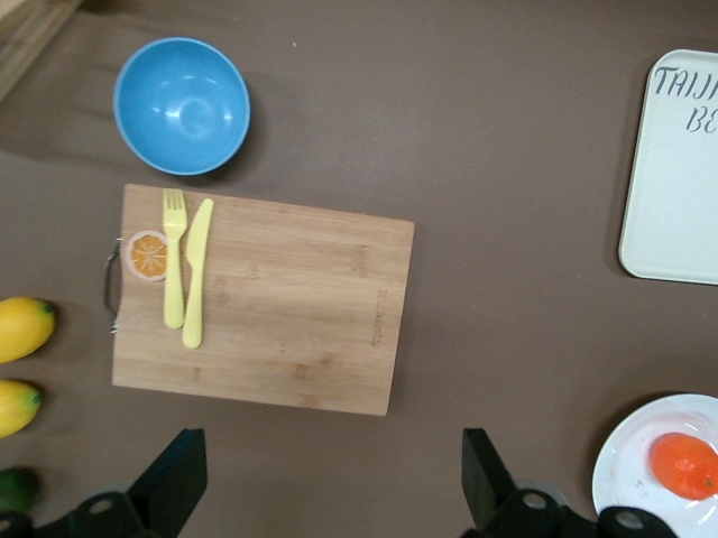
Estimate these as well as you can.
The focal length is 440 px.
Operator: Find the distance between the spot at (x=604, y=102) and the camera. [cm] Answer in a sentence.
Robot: Its depth is about 51 centimeters.
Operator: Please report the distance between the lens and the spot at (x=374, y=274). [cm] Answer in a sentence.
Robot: It's roughly 51 centimeters from the lens.
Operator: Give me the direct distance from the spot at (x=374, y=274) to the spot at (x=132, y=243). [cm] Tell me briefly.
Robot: Around 28 centimeters, point to point.
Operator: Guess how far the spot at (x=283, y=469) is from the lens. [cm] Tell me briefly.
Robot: 55 centimeters or so.
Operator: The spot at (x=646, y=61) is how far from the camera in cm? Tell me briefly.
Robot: 50 centimeters or so.
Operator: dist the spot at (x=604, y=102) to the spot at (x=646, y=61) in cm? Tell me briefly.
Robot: Roughly 7 centimeters.
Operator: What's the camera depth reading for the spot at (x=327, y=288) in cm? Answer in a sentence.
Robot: I'd say 51 centimeters.
